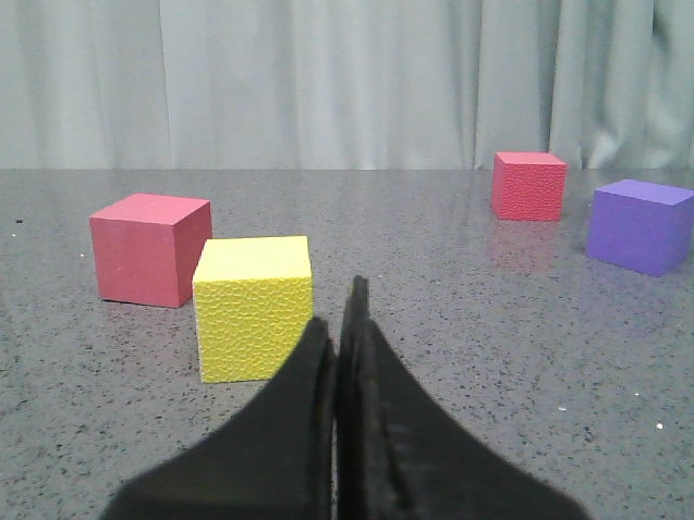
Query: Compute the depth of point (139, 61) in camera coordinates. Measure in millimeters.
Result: About 724 millimeters.
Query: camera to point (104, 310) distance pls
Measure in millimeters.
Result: About 366 millimeters.
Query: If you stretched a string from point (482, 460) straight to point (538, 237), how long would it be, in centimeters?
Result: About 47.6 centimeters.
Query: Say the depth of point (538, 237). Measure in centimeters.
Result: About 51.0 centimeters.
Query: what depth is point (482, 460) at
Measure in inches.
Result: About 2.6 inches.
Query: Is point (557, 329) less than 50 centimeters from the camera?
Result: Yes.
